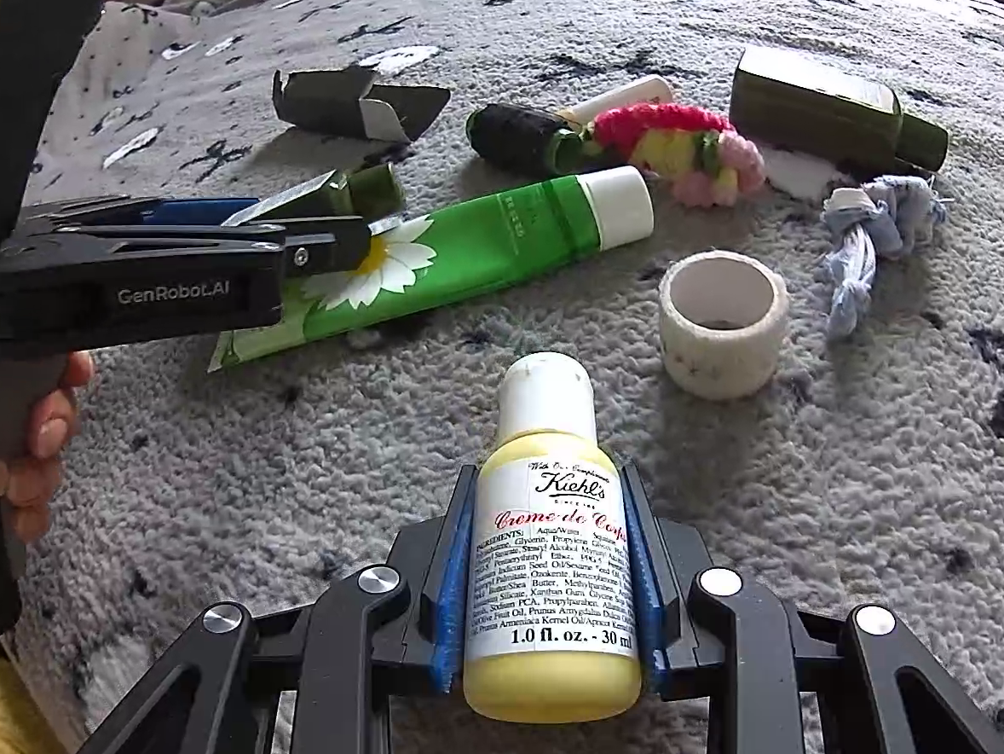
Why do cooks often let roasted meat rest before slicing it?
Resting helps the meat keep more of its juices when it is cut.
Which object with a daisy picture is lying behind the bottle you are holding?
The green tube with a white cap
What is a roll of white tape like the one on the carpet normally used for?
It is normally used for sticking, wrapping or holding things together.
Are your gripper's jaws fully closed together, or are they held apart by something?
Held apart, around a bottle
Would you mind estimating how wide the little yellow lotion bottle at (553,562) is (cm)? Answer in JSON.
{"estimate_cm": 2.8}
